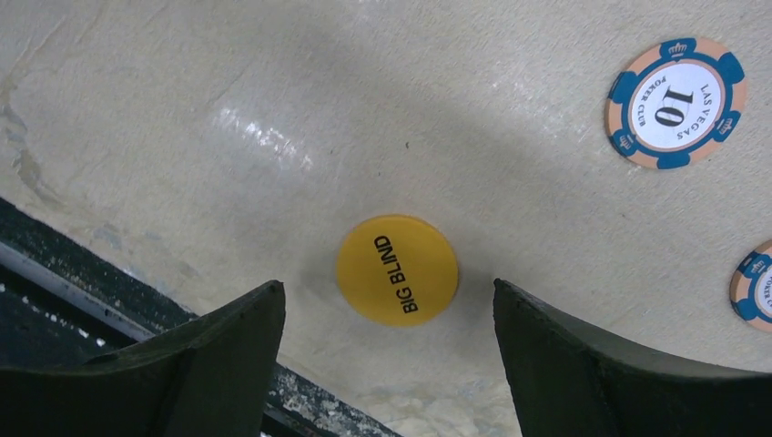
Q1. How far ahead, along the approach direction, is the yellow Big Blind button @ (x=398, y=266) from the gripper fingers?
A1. 1.1 cm

